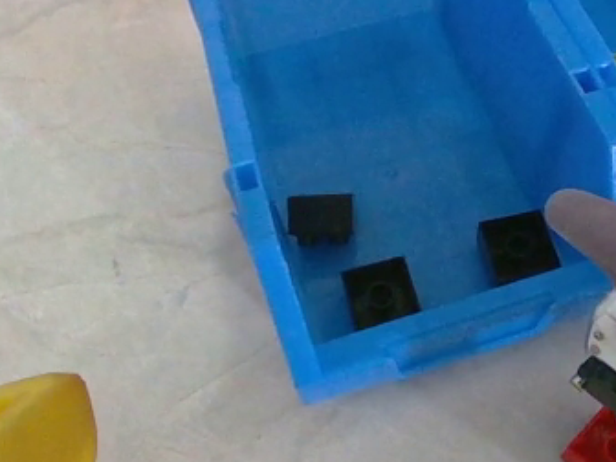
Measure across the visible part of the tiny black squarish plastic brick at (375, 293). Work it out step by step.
True size ≈ 3.0 cm
Edge pixels: (349, 301), (410, 283)
Size in the image = √((410 − 349)² + (301 − 283)²) = 64 px
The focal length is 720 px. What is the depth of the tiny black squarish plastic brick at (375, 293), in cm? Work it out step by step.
Distance = focal length × true size ÷ size in the image = 720 × 3.0 ÷ 64 = 33.8 cm
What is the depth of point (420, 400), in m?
0.334
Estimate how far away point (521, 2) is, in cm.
32.4
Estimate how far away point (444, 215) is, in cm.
38.0
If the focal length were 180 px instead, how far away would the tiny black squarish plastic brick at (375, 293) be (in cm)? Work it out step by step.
Distance = focal length × true size ÷ size in the image = 180 × 3.0 ÷ 64 = 8.4 cm
